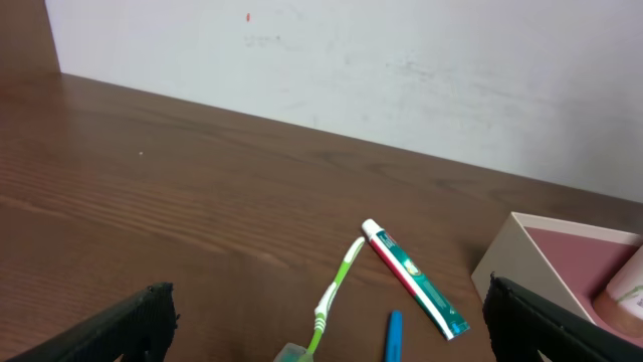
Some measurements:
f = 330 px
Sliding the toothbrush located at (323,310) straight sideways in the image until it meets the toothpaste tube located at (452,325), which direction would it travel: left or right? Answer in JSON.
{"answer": "right"}

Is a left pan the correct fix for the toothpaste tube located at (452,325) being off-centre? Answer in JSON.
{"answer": "no"}

